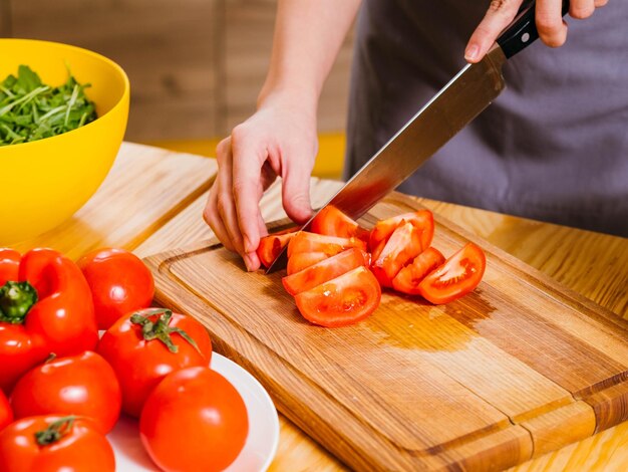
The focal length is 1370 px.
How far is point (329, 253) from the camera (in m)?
0.972
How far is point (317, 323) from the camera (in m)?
0.920
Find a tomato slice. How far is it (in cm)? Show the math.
Location: (341, 299)
Opposite edges: (300, 311), (379, 287)
Apparent span = sqrt((379 - 300)^2 + (311 - 287)^2) = 83 px
True span ≈ 5.6 cm
Depth = focal length * true span / apparent span = 1370 * 5.6 / 83 = 92.4 cm
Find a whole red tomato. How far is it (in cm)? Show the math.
Location: (152, 350)
Opposite edges: (115, 372), (202, 324)
Apparent span = sqrt((202 - 115)^2 + (372 - 324)^2) = 99 px
True span ≈ 5.9 cm
Depth = focal length * true span / apparent span = 1370 * 5.9 / 99 = 81.6 cm
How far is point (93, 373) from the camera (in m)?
0.792
